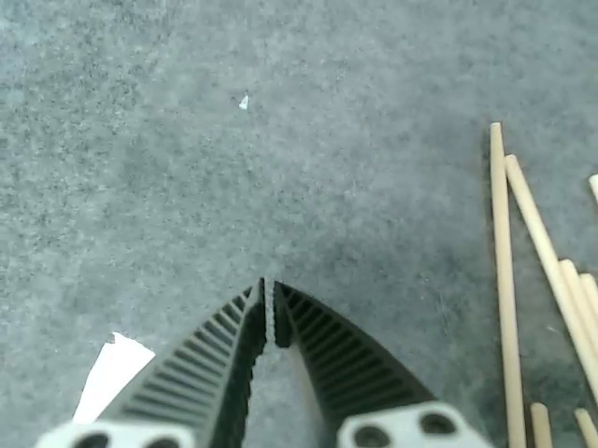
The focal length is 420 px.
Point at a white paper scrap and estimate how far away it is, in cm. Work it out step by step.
Position in the image: (112, 370)
Edges: (78, 403), (136, 341)
Size in pixels = √((136 - 78)² + (403 - 341)²) = 85 px
Real size ≈ 3.2 cm
Distance from the camera = focal length · real size / size in pixels = 420 · 3.2 / 85 = 15.8 cm
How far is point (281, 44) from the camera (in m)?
0.186
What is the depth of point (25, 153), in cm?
17.8
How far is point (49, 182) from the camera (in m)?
0.177
